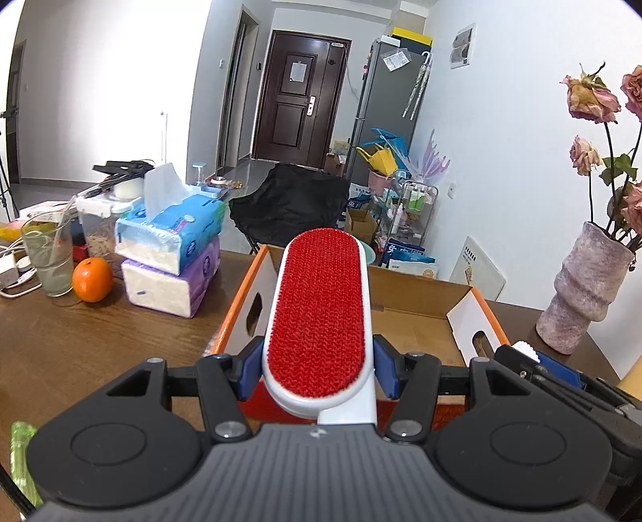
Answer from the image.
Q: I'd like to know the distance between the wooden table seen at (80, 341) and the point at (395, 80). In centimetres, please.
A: 294.2 cm
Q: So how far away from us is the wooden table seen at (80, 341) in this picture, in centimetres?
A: 27.2 cm
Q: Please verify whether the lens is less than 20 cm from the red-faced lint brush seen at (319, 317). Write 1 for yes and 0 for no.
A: 1
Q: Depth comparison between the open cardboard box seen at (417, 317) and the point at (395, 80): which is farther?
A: The point at (395, 80)
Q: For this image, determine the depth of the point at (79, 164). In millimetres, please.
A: 2292 mm
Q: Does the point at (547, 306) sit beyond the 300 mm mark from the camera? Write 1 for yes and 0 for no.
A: 1
